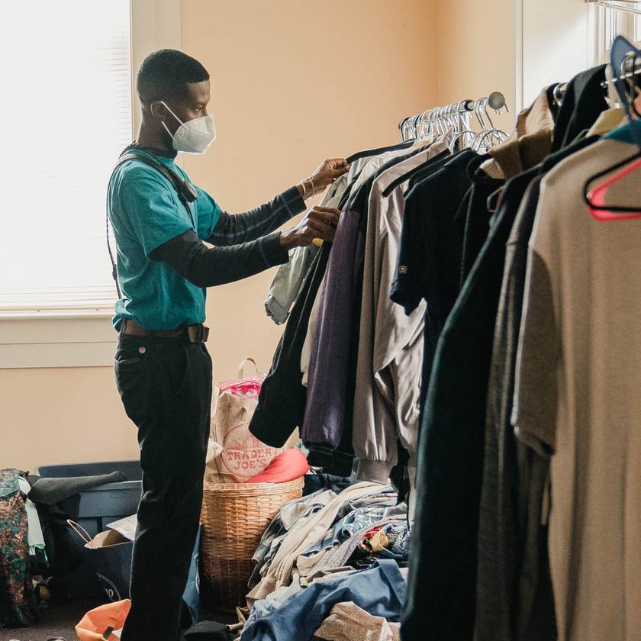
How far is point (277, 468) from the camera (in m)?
3.65
